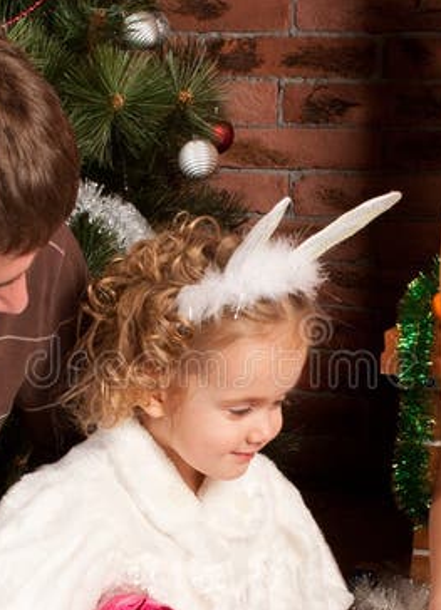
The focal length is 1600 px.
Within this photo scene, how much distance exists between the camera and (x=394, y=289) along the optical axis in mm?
2908

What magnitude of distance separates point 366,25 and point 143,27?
2.93ft

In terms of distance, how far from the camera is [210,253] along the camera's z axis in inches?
62.1

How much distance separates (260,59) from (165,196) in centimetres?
84

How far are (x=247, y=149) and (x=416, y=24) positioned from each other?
0.38 meters

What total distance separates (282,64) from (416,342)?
2.56ft

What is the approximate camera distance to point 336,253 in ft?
9.60

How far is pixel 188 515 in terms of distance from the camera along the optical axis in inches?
61.3

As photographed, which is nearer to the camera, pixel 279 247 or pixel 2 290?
pixel 2 290

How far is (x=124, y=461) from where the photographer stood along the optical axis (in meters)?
1.54

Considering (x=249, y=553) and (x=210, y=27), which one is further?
(x=210, y=27)

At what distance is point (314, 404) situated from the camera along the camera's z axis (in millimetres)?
3005

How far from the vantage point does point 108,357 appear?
156cm

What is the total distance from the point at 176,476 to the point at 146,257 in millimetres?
217

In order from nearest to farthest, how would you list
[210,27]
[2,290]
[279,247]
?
1. [2,290]
2. [279,247]
3. [210,27]

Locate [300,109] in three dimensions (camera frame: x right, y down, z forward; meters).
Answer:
(0.15, -0.35, 2.92)

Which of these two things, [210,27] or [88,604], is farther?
[210,27]

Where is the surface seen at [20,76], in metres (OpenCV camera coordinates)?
(-0.16, -0.18, 1.27)

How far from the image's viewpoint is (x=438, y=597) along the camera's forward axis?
1609 mm

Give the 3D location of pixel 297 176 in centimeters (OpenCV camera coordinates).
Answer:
(14, -23, 294)

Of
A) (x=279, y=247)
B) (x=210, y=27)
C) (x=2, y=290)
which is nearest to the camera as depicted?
(x=2, y=290)

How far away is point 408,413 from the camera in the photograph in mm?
2344

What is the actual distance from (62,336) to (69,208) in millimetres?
318
